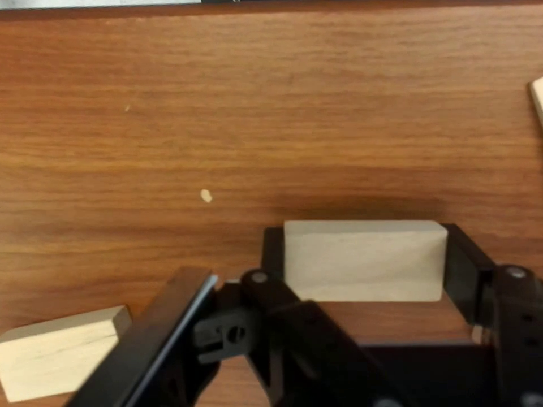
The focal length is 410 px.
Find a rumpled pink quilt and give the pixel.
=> There isn't a rumpled pink quilt in this view.
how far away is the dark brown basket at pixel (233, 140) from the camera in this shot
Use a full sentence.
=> I can't see the dark brown basket here.
Locate a rectangle and estimate the distance from the camera (inches).
=> (365, 261), 6.1 inches
